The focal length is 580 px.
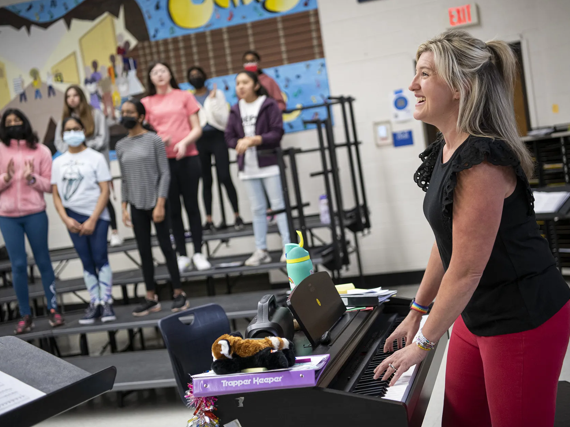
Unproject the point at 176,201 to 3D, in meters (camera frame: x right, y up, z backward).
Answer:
(-0.84, 0.09, -4.50)

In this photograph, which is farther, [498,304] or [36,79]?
[36,79]

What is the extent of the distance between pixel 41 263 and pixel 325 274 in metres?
3.15

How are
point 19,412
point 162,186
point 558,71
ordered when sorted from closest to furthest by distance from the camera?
point 19,412
point 162,186
point 558,71

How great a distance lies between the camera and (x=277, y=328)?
1513 mm

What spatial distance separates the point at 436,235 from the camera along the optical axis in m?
1.44

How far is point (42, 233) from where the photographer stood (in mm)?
4298

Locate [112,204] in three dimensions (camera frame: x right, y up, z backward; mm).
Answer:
(-1820, 92, -6098)

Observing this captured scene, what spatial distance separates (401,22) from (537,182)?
1948 mm

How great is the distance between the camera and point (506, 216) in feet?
4.39

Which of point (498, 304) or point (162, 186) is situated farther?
point (162, 186)

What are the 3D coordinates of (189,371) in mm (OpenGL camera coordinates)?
(-412, -687, -2507)

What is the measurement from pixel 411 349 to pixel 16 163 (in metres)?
3.77

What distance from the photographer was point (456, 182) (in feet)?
4.33

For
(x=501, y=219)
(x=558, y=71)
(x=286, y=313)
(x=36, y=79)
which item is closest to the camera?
(x=501, y=219)

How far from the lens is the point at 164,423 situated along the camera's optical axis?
135 inches

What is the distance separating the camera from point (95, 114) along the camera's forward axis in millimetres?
5604

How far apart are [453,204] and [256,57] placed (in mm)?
4417

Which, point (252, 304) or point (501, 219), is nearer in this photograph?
point (501, 219)

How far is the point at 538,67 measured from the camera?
5185 mm

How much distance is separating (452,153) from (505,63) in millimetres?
247

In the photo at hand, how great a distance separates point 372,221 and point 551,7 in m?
2.52

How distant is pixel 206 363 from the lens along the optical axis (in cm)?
262
